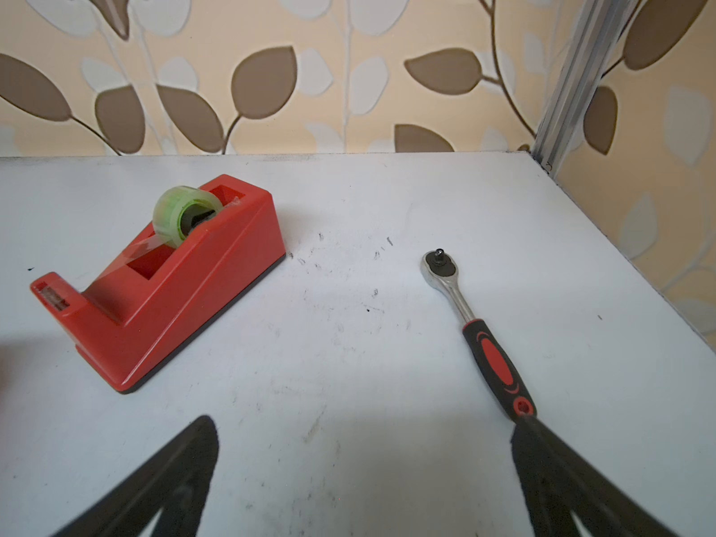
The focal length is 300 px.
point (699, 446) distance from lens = 0.165 m
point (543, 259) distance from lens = 0.272 m
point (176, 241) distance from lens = 0.210 m
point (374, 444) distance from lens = 0.171 m
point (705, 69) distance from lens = 0.257 m
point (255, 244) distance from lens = 0.241 m
